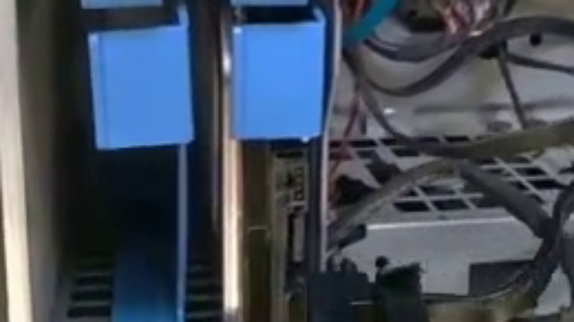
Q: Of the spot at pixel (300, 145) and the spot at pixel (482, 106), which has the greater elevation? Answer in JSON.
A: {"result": "spot at pixel (300, 145)"}
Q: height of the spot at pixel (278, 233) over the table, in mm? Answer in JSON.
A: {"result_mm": 146}
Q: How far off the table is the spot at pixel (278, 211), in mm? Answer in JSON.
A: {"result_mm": 146}
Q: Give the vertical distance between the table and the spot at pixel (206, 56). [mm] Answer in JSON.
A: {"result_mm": 137}
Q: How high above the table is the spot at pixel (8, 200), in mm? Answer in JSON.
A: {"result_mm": 162}
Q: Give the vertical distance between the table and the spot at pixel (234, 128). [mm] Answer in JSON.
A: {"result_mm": 152}
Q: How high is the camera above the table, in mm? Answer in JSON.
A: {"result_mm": 338}
